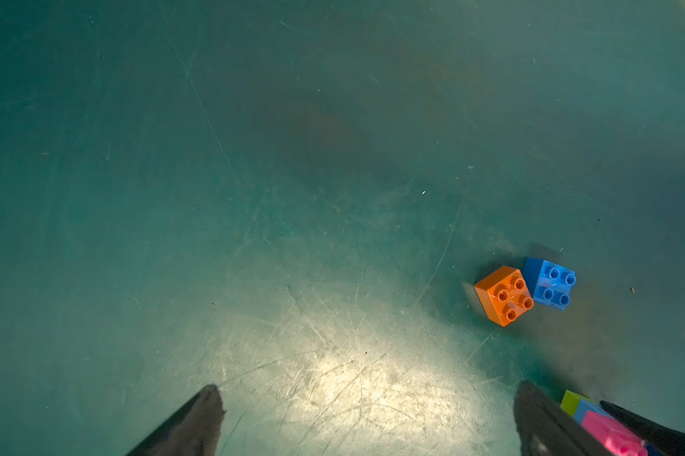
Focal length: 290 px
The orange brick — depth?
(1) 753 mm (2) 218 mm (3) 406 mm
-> 2
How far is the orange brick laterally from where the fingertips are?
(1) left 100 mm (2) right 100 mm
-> 2
